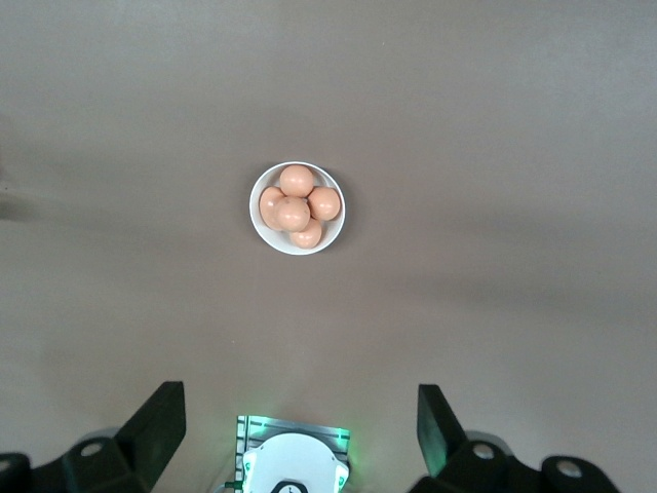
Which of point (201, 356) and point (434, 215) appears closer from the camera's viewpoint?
point (434, 215)

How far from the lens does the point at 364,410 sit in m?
0.66

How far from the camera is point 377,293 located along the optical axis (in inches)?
22.60

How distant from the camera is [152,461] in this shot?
0.12 m

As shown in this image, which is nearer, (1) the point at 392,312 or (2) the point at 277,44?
(2) the point at 277,44

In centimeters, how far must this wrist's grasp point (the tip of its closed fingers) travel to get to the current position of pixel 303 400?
53.0

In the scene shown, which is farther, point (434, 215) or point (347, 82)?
point (434, 215)

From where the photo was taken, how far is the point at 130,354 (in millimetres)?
647

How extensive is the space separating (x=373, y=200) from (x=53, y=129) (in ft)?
1.42

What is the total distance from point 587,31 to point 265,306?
53.0cm

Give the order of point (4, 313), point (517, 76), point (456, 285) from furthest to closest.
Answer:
point (4, 313), point (456, 285), point (517, 76)

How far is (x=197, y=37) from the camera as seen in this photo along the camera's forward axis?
46.9 cm

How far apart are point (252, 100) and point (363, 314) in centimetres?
33.3

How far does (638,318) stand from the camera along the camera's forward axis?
560 mm

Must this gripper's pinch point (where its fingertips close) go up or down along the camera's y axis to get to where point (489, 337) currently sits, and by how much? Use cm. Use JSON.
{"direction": "down", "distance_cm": 7.3}

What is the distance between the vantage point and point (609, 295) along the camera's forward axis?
0.55 metres

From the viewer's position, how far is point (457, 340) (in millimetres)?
593

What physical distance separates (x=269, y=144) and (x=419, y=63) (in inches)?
8.10

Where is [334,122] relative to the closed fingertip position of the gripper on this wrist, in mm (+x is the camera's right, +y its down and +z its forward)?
(15, -216, 330)

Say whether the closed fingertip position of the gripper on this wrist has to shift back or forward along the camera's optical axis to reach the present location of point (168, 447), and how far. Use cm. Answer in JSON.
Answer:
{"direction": "back", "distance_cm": 2.9}

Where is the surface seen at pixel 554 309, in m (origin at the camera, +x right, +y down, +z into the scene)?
(0.320, 0.088, 0.563)

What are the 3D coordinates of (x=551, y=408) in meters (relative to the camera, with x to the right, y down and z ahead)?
(0.351, 0.255, 0.626)

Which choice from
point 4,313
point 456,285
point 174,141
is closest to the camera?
point 174,141

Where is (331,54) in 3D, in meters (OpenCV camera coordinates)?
(0.000, -0.228, 0.466)

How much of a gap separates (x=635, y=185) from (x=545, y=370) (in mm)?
291

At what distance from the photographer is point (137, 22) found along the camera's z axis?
1.537ft

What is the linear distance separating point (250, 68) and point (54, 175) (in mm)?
315
